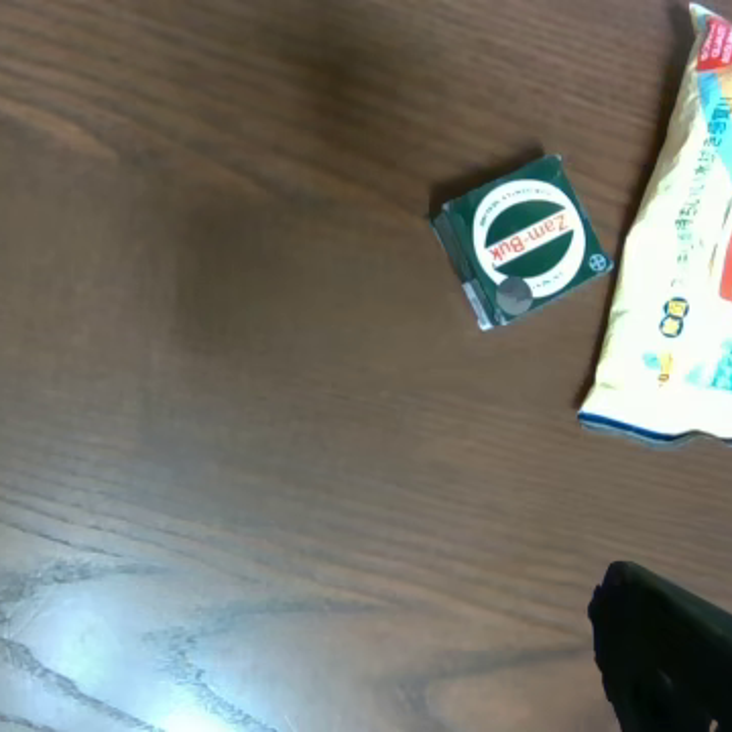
Approach-axis distance from fingertips to the green pack, please. Round it. Don't use digits.
Twenty-three centimetres.

How far do the fingertips need to slide left or right to match up with the green pack? Round it. Don't use digits.
Eleven centimetres right.

